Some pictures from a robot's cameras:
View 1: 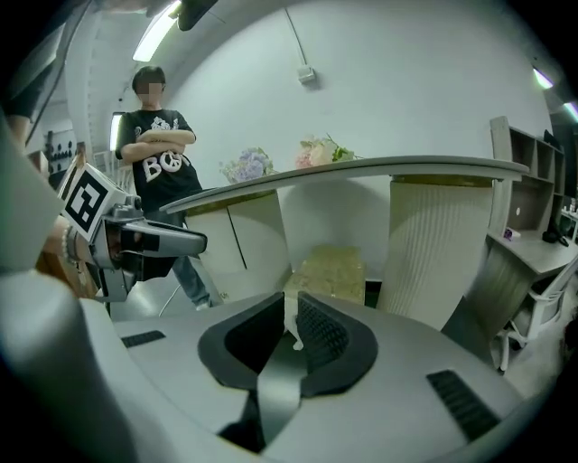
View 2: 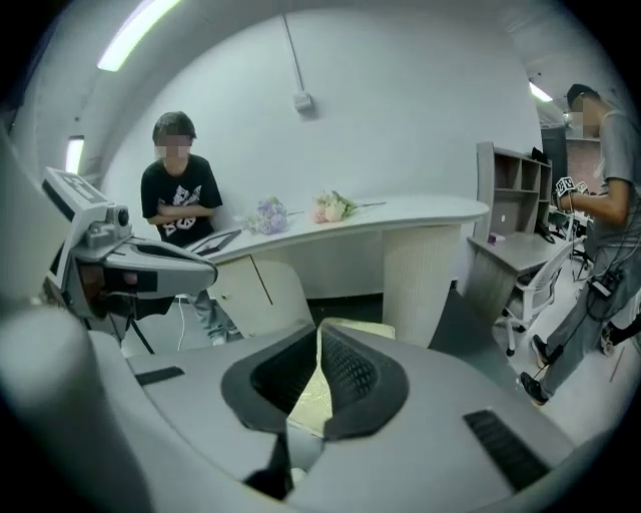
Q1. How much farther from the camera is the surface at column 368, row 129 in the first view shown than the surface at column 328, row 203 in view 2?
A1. 12.3 centimetres.

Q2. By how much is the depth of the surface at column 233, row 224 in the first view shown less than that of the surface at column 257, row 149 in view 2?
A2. 31.8 centimetres.

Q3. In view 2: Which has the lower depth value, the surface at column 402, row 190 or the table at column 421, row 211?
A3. The table at column 421, row 211.

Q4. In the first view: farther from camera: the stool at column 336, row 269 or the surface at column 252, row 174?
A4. The stool at column 336, row 269.

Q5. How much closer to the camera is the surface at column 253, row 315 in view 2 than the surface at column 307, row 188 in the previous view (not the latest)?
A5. 21.9 centimetres.

